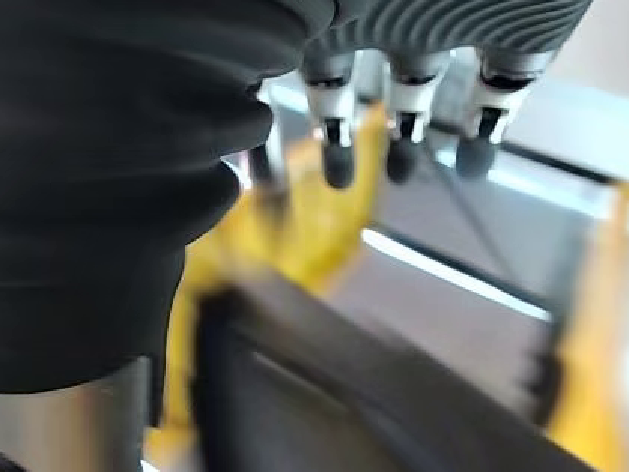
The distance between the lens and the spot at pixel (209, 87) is 5.9 cm.
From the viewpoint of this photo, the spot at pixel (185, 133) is 6.0 cm away.
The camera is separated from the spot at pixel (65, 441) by 7.8 cm.
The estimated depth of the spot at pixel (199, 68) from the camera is 5.5 cm.
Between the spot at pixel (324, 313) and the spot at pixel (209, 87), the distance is 12.2 cm.
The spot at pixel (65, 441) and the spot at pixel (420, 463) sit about 6.9 cm from each other.
